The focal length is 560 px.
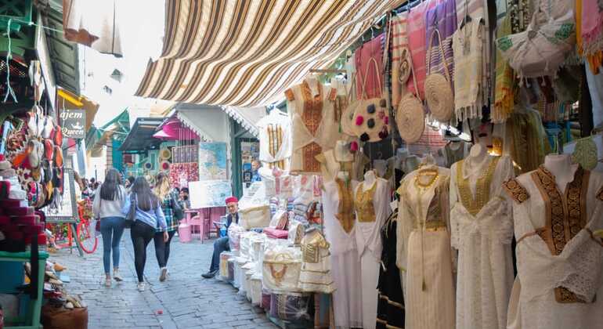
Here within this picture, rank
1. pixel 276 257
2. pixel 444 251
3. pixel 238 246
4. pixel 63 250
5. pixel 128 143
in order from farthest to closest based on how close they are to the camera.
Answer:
1. pixel 128 143
2. pixel 63 250
3. pixel 238 246
4. pixel 276 257
5. pixel 444 251

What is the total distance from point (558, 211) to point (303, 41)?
3245 mm

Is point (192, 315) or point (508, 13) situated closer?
point (508, 13)

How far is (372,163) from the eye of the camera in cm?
548

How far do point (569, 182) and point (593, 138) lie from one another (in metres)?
0.24

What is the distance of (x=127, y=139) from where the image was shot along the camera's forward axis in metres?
23.5

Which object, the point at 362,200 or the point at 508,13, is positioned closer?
the point at 508,13

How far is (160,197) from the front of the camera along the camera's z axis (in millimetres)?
9148

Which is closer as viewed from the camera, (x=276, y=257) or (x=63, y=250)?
(x=276, y=257)

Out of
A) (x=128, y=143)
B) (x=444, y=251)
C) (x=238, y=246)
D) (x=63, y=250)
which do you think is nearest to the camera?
(x=444, y=251)

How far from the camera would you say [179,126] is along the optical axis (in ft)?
57.4

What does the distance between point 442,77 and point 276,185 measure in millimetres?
4243

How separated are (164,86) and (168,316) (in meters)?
2.80

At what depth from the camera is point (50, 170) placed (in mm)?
9039

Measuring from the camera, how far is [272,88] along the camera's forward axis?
296 inches

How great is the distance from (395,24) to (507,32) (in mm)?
1319

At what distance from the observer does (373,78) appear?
4.79 meters

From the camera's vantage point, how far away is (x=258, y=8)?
452 centimetres

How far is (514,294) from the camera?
2959mm

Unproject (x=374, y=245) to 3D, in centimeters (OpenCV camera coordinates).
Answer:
(62, 69, 477)

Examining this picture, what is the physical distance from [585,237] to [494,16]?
4.72 ft

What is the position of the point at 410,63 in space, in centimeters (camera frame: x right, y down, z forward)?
(80, -74, 409)

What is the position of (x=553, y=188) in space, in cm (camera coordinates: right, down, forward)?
(126, 12, 279)
